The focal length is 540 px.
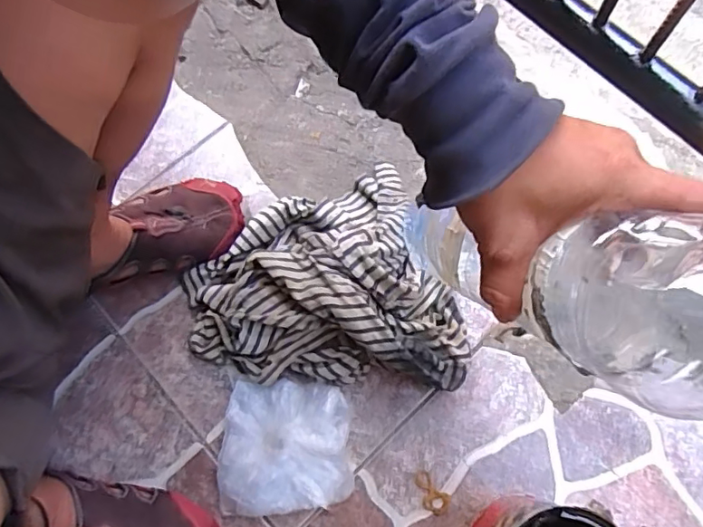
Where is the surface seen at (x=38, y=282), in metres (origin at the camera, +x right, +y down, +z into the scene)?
(-0.227, 0.013, 0.391)

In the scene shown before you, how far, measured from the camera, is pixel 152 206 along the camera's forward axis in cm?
58.8

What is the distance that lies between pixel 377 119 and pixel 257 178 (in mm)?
166

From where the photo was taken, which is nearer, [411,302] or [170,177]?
[411,302]

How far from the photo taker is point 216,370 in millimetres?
556

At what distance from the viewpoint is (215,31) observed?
731 mm

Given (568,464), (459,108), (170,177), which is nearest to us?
(459,108)

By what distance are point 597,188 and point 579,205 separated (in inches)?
0.40

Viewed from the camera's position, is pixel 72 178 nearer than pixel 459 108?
No

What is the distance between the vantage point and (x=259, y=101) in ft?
2.23

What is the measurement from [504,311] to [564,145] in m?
0.09

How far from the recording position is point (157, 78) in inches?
13.42

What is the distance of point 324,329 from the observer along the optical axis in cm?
51.4

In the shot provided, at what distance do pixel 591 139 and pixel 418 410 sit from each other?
0.36 meters

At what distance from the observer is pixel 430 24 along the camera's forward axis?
22.1 cm

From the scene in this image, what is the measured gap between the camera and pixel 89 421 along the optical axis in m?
0.55

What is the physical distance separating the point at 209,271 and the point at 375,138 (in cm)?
25.6

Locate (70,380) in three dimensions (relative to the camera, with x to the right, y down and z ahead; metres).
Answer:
(-0.296, 0.124, 0.567)

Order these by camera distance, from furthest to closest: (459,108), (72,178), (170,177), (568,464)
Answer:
(170,177), (568,464), (72,178), (459,108)

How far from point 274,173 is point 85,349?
288 millimetres

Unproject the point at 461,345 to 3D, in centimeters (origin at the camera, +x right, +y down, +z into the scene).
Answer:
(10.7, 7.9, 52.2)

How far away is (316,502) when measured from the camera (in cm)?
49.1

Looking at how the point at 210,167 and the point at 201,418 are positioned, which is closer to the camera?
the point at 201,418
